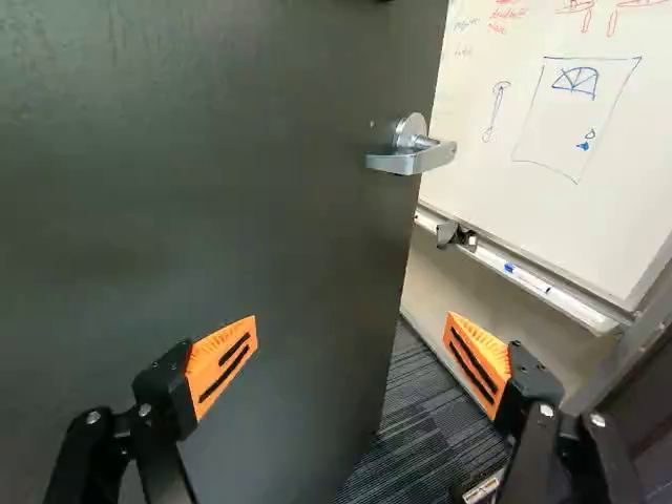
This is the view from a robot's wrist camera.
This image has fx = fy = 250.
### Compare the depth of the spot at (102, 390) and the spot at (629, 390). Which is farther?
A: the spot at (629, 390)
B: the spot at (102, 390)
A

### What is the depth value of the spot at (88, 161)?
A: 13.1 cm
B: 7.2 cm
C: 2.2 cm
D: 4.0 cm
A

### Could you estimate how far the spot at (292, 440) is from the camera?
A: 23.3 cm
B: 43.3 cm
B

